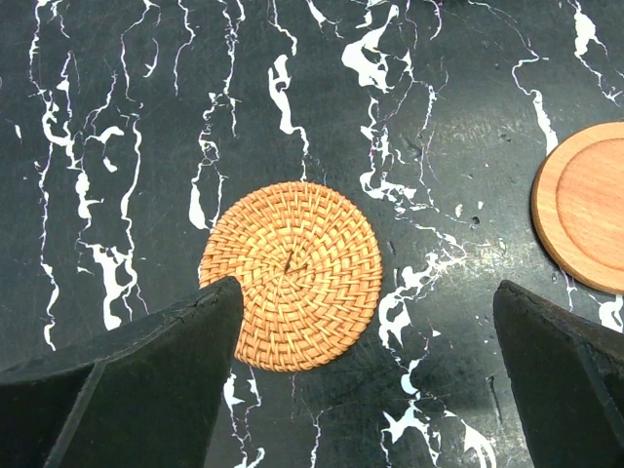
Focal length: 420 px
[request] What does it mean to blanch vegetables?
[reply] Boil briefly, then chill in ice water.
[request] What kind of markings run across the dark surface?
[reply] Irregular white veins and streaks run across it, like marble.
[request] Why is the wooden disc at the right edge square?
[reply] It isn't square; it's round.
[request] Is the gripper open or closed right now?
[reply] It's open.
[request] how far do the fingers have to go forward to get to the wicker coaster near (292, 276)
Measure in mm. A rough figure will do.
[reply] about 41 millimetres
[request] How far to the left or right of where the gripper is pointing is the wicker coaster near (292, 276) (mm)? A rough figure will do.
[reply] left 39 millimetres
